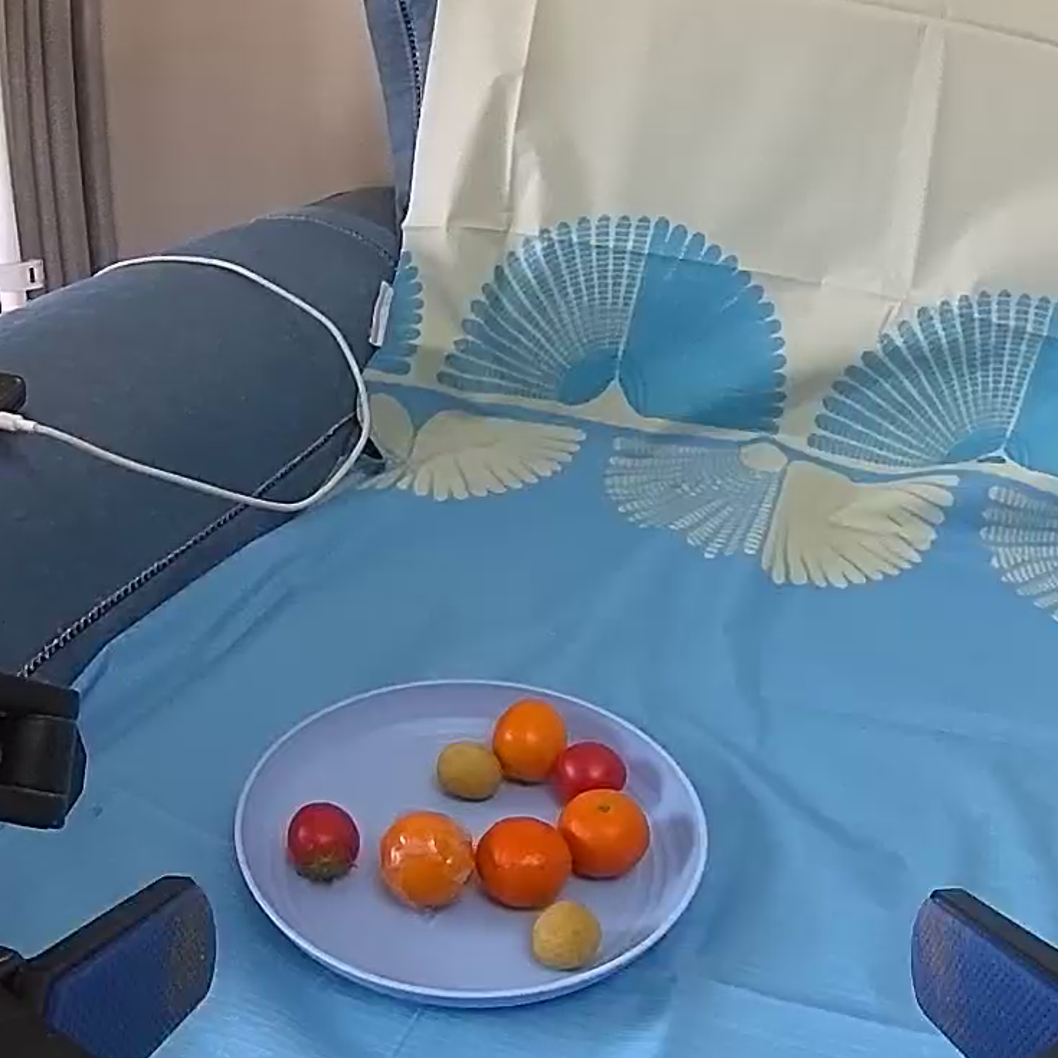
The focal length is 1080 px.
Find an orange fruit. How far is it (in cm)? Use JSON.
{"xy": [523, 858], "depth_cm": 41.8}
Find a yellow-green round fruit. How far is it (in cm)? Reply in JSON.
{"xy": [563, 936], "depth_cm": 39.6}
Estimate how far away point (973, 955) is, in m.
0.114
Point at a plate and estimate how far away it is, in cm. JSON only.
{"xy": [363, 754], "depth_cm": 49.4}
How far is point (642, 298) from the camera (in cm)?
77.5
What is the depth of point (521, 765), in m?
0.489
